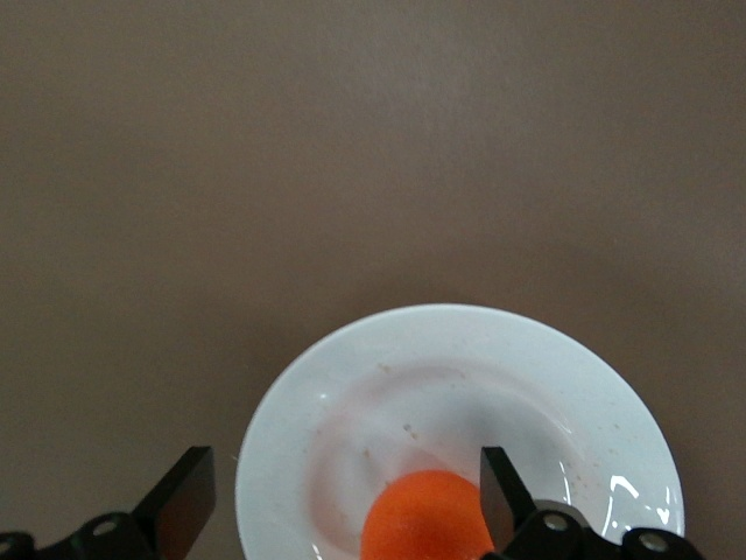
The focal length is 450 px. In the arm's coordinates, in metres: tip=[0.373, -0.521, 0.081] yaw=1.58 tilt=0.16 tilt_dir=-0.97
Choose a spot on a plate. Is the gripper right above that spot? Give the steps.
Plate: at (405, 391)
Where the gripper would land: (376, 378)
Gap right in the picture ~ 0.015 m
Gap up in the picture ~ -0.009 m
Picture right, in the arm's axes = (cos(yaw), sin(yaw)) = (cos(1.58), sin(1.58)) = (-0.009, 1.000)
Picture up, in the arm's axes = (-sin(yaw), cos(yaw)) = (-1.000, -0.009)
Move = gap right * picture right + gap up * picture up = 0.015 * (-0.009, 1.000) + (-0.009) * (-1.000, -0.009) = (0.009, 0.015) m
Goal = tip + move = (0.373, -0.521) + (0.009, 0.015) = (0.382, -0.506) m
Distance to move = sqrt(0.009**2 + 0.015**2) = 0.017 m
Lined up (within 0.02 m)? 0.017 < 0.02, so yes
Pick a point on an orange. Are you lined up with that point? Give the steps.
Orange: at (426, 518)
Where the gripper would land: (376, 378)
Gap right in the picture ~ 0.028 m
Gap up in the picture ~ -0.054 m
Picture right, in the arm's axes = (cos(yaw), sin(yaw)) = (cos(1.58), sin(1.58)) = (-0.009, 1.000)
Picture up, in the arm's axes = (-sin(yaw), cos(yaw)) = (-1.000, -0.009)
Move = gap right * picture right + gap up * picture up = 0.028 * (-0.009, 1.000) + (-0.054) * (-1.000, -0.009) = (0.054, 0.028) m
Goal = tip + move = (0.373, -0.521) + (0.054, 0.028) = (0.427, -0.493) m
Distance to move = sqrt(0.054**2 + 0.028**2) = 0.061 m
Lined up (within 0.02 m)? 0.061 >= 0.02, so no
